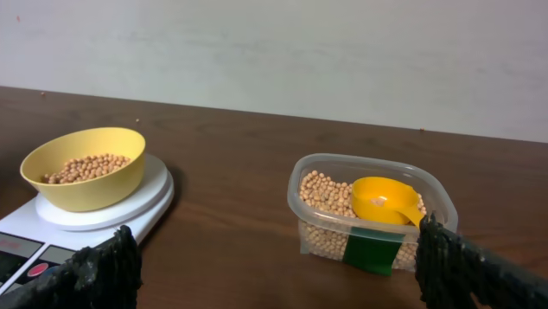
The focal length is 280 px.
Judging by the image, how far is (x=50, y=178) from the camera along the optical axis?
30.4 centimetres

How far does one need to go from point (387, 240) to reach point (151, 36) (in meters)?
0.597

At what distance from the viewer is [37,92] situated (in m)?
0.715

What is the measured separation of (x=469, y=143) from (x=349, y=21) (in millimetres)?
332

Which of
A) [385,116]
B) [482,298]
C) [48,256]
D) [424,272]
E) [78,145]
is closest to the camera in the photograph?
[482,298]

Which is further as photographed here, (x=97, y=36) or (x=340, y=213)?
(x=97, y=36)

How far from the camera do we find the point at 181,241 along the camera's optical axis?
31.4 centimetres

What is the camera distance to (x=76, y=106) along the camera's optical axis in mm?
642

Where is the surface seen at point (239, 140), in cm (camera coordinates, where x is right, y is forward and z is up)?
(-6.4, 52.1, 2.6)

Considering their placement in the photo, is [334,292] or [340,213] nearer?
[334,292]

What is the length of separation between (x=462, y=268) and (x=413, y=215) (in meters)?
0.205

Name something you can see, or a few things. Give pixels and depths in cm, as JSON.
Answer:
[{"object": "green label", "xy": [373, 251], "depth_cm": 26.2}]

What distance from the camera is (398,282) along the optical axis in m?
0.279

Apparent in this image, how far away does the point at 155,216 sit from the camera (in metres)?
0.321

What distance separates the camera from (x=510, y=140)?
1.836ft

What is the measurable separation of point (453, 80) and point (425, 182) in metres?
0.331

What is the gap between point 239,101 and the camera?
0.632 m

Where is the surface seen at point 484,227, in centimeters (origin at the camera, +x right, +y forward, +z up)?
(26.1, 34.8, -9.0)
